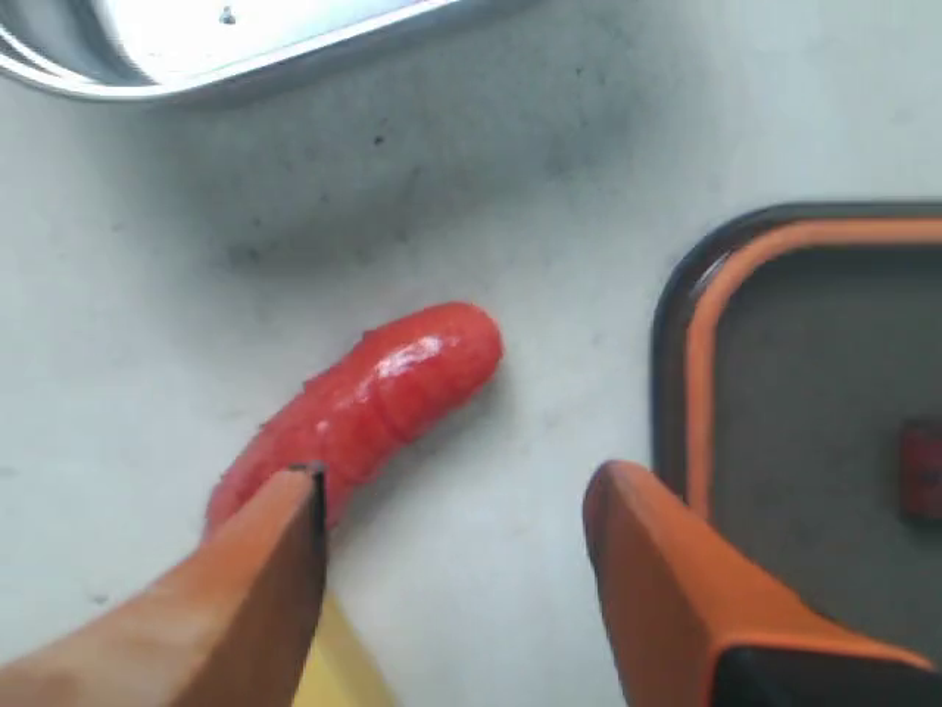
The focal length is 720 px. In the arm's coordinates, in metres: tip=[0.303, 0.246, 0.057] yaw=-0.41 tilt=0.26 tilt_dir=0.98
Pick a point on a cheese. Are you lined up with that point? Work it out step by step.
Cheese: at (346, 667)
Going straight down, the gripper lands at: (449, 417)
Gap right in the picture ≈ -0.024 m
Gap up in the picture ≈ -0.056 m
Picture right, in the arm's axes = (cos(yaw), sin(yaw)) = (cos(-0.41), sin(-0.41)) = (0.917, -0.399)
Picture up, in the arm's axes = (-sin(yaw), cos(yaw)) = (0.399, 0.917)
Move = gap right · picture right + gap up · picture up = -0.024 · (0.917, -0.399) + (-0.056) · (0.399, 0.917) = (-0.044, -0.042) m
Target = tip + move = (0.303, 0.246) + (-0.044, -0.042) = (0.259, 0.204) m
Distance to move = √((-0.044)² + (-0.042)²) = 0.061 m
Lined up (within 0.02 m)? 0.061 ≥ 0.02, so no
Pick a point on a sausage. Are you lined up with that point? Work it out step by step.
Sausage: at (371, 402)
Going straight down, the gripper lands at: (449, 417)
Gap right in the picture ≈ -0.018 m
Gap up in the picture ≈ 0.009 m
Picture right, in the arm's axes = (cos(yaw), sin(yaw)) = (cos(-0.41), sin(-0.41)) = (0.917, -0.399)
Picture up, in the arm's axes = (-sin(yaw), cos(yaw)) = (0.399, 0.917)
Move = gap right · picture right + gap up · picture up = -0.018 · (0.917, -0.399) + 0.009 · (0.399, 0.917) = (-0.013, 0.015) m
Target = tip + move = (0.303, 0.246) + (-0.013, 0.015) = (0.290, 0.261) m
Distance to move = √((-0.013)² + 0.015²) = 0.01985 m
Lined up (within 0.02 m)? 0.01985 < 0.02, so yes
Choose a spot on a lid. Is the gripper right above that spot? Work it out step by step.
Lid: at (824, 399)
Going straight down, the gripper lands at: (449, 417)
Gap right in the picture ≈ 0.106 m
Gap up in the picture ≈ 0.005 m
Picture right, in the arm's axes = (cos(yaw), sin(yaw)) = (cos(-0.41), sin(-0.41)) = (0.917, -0.399)
Picture up, in the arm's axes = (-sin(yaw), cos(yaw)) = (0.399, 0.917)
Move = gap right · picture right + gap up · picture up = 0.106 · (0.917, -0.399) + 0.005 · (0.399, 0.917) = (0.099, -0.038) m
Target = tip + move = (0.303, 0.246) + (0.099, -0.038) = (0.402, 0.208) m
Distance to move = √(0.099² + (-0.038)²) = 0.106 m
Lined up (within 0.02 m)? 0.106 ≥ 0.02, so no
